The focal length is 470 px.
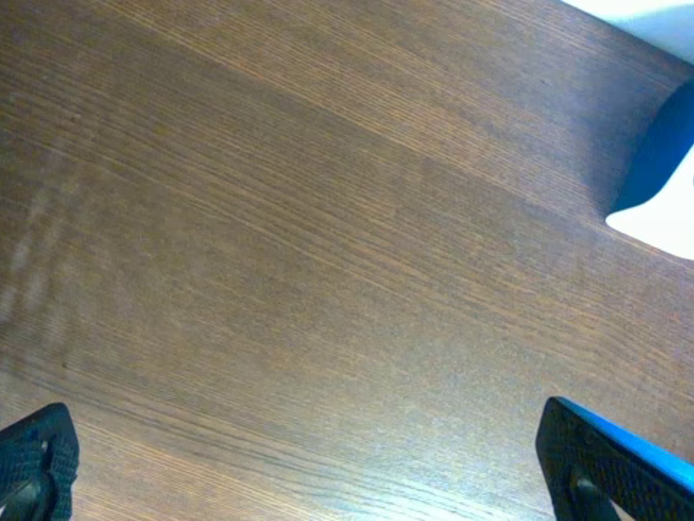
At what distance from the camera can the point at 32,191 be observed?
31.8 centimetres

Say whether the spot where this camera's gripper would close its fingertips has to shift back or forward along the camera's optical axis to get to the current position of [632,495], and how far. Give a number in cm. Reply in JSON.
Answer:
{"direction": "back", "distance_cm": 2.4}

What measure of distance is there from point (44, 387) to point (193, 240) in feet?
0.500

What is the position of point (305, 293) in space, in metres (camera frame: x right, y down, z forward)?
(-0.031, 0.024, 0.350)

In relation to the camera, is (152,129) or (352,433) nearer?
(152,129)

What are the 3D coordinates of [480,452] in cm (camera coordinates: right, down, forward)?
(10.4, 15.1, 37.6)

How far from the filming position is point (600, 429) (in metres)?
0.082

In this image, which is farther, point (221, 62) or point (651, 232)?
point (651, 232)

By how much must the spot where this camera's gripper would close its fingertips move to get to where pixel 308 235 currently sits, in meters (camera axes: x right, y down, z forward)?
(-0.021, -0.053, 0.254)

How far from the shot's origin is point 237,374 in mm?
345

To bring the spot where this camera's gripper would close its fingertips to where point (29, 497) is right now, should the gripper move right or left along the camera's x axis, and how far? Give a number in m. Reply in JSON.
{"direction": "left", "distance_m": 0.049}

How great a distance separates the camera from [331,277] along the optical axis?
353 millimetres

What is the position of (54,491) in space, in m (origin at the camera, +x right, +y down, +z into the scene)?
(-0.056, 0.044, 0.085)

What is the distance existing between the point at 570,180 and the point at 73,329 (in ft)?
1.287

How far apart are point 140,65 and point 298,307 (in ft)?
0.687

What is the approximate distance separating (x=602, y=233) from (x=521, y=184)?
0.253ft

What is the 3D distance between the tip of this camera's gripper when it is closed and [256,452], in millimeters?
284

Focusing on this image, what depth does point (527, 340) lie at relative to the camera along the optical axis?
37.8 cm

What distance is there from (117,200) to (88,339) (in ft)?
0.340

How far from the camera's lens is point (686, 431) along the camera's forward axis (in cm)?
40.1

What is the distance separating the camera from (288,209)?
0.346 meters

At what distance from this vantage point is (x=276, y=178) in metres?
0.344

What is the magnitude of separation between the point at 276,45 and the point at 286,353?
0.228 meters

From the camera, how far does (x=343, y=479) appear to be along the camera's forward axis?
36.0 cm
